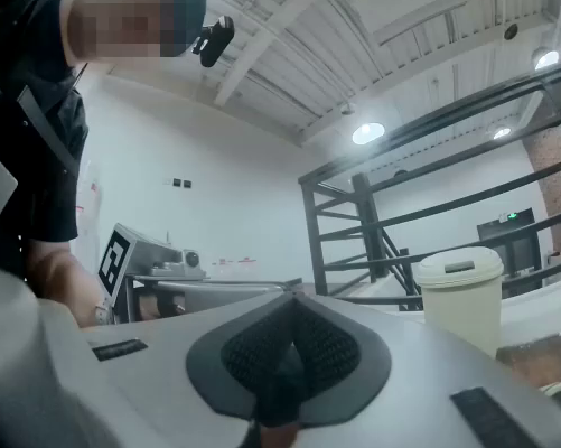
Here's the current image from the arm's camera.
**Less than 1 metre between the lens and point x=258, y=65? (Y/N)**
N

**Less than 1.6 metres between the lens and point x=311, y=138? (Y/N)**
N

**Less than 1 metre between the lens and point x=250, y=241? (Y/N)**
N

